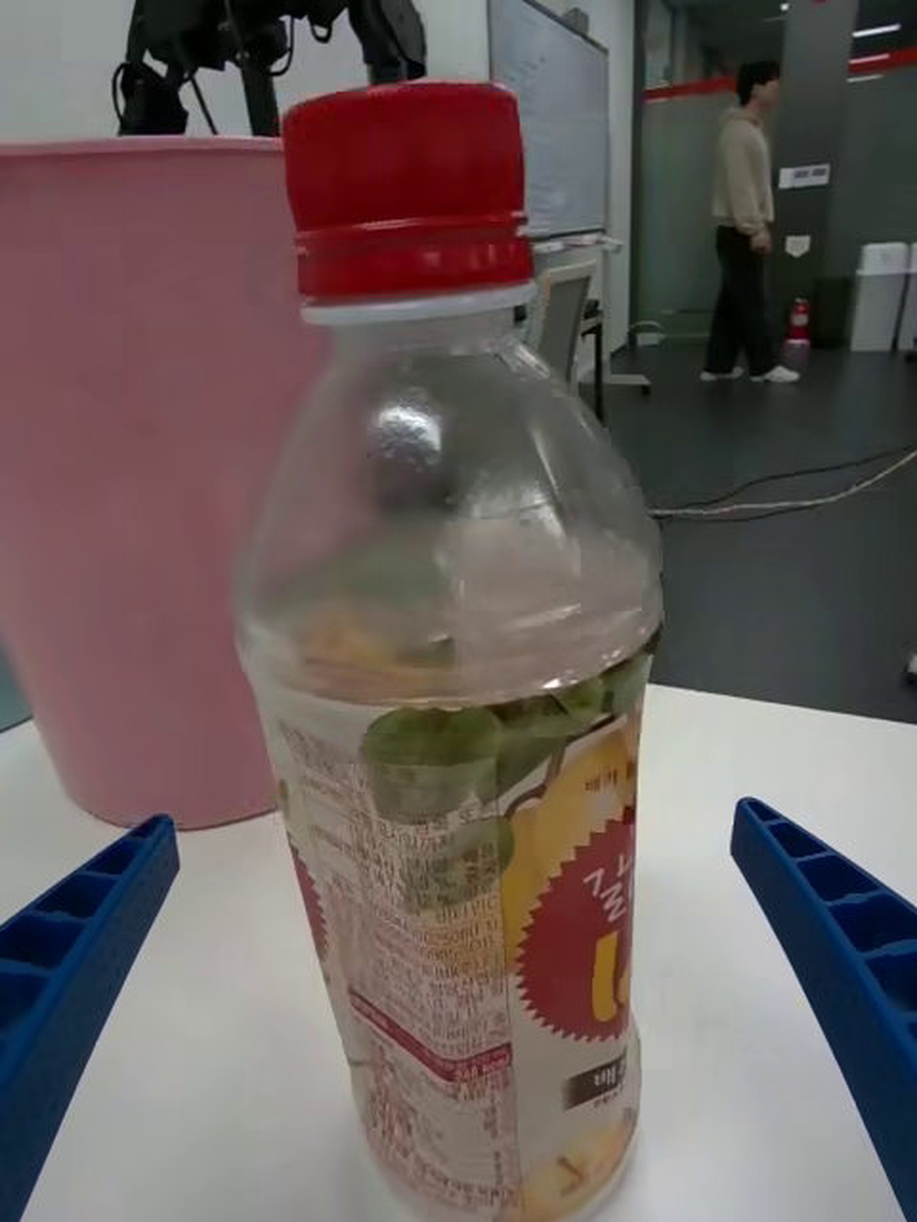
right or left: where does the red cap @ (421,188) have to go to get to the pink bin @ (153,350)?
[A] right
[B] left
[B]

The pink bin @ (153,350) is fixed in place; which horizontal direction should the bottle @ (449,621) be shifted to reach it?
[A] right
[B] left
[B]

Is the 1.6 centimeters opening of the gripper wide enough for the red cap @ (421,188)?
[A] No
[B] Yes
[A]

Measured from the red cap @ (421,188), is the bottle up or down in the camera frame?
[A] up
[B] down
[B]

